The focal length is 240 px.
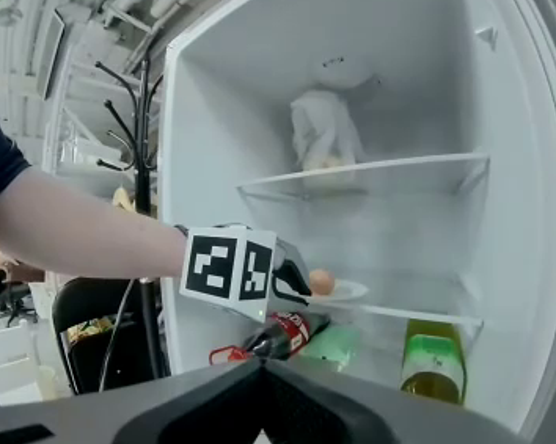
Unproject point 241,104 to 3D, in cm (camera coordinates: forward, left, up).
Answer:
(48.0, 7.7, 25.1)

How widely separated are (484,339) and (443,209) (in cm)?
34.1

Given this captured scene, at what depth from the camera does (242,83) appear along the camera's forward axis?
1.505ft

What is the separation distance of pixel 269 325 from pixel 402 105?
576 millimetres

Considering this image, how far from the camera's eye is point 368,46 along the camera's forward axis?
1.115 feet

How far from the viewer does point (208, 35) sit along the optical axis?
32.4 cm

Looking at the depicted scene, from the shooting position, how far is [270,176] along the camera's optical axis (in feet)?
1.83

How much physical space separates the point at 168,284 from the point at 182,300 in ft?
0.12

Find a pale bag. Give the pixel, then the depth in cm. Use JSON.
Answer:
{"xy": [322, 132], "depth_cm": 46.3}

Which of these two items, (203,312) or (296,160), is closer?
(203,312)

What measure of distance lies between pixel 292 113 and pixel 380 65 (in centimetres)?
19.3

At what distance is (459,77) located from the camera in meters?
0.34

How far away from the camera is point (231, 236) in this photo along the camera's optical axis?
0.20 metres

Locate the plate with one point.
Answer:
[349, 292]

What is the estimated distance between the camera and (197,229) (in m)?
0.21

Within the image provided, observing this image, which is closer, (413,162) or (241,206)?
(413,162)

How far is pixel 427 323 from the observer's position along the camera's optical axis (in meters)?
0.36

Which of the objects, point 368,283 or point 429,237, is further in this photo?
point 368,283

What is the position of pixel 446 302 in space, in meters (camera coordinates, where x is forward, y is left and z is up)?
(0.454, -0.385, -0.173)
